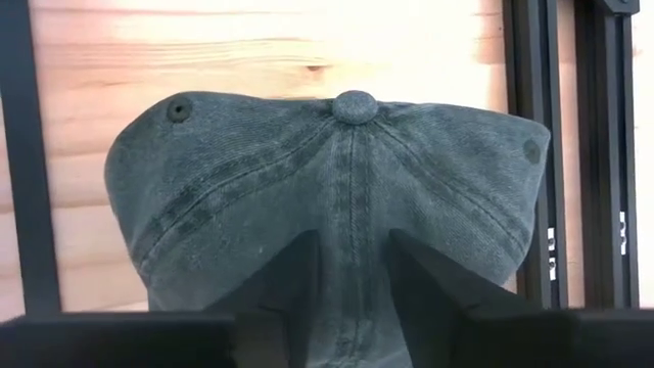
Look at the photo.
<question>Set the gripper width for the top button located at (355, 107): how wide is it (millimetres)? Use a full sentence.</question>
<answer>Measured across, the top button located at (355, 107) comes to 14 millimetres.</answer>
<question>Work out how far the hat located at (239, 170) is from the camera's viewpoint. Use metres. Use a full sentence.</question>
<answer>From the lens, the hat located at (239, 170) is about 0.097 metres away.</answer>
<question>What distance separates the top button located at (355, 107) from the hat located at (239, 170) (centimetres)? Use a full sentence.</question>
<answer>The straight-line distance between the top button located at (355, 107) and the hat located at (239, 170) is 3.9 centimetres.</answer>
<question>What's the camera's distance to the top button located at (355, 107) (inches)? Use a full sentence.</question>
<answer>The camera sees the top button located at (355, 107) at a depth of 3.9 inches.</answer>
